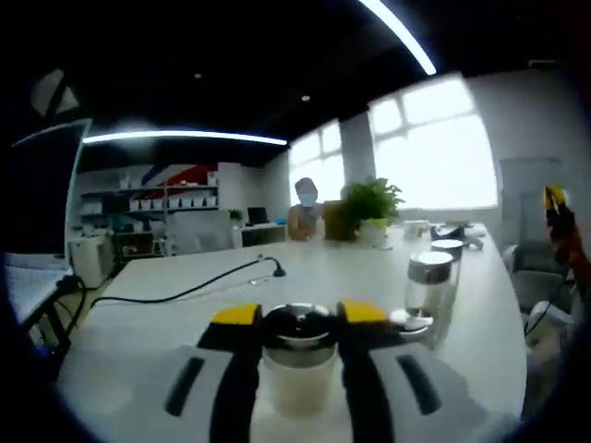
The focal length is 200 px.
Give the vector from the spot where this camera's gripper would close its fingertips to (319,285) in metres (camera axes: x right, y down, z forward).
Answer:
(0.047, 0.111, 0.330)

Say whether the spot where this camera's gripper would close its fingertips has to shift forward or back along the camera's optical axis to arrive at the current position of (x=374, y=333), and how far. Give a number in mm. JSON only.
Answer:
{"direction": "back", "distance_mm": 51}

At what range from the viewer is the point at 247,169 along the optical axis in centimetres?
559.3

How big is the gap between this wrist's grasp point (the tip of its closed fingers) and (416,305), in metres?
0.146

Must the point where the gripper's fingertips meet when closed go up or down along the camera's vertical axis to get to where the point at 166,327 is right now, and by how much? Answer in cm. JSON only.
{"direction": "down", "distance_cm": 13.4}

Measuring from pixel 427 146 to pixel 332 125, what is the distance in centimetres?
198.3

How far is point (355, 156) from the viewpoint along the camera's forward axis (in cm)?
308.2

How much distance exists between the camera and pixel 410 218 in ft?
7.596

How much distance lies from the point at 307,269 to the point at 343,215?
23.73 inches

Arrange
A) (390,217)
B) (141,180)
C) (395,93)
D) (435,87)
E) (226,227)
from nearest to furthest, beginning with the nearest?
(390,217) < (226,227) < (435,87) < (395,93) < (141,180)

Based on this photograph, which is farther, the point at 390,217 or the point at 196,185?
the point at 196,185

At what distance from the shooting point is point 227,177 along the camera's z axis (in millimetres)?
5163

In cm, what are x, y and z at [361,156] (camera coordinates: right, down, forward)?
(100.6, -105.2, 298.2)

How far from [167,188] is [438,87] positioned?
5881mm

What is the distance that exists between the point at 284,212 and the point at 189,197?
2.589 meters

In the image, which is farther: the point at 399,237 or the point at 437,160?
the point at 437,160

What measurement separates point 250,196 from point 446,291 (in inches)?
222.84

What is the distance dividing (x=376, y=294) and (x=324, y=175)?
3.572m

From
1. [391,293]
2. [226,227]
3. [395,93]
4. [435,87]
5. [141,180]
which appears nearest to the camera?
[391,293]

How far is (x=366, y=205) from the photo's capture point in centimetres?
100.9

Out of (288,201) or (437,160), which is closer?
(437,160)

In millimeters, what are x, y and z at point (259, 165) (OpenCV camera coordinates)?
(-1275, -1689, 5778)

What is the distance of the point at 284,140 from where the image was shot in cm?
429.0

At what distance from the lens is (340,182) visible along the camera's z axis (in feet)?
11.245

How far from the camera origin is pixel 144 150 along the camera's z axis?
135.66 inches

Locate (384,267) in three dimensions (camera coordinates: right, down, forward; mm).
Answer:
(261, 147, 551)

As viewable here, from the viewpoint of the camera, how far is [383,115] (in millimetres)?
2509
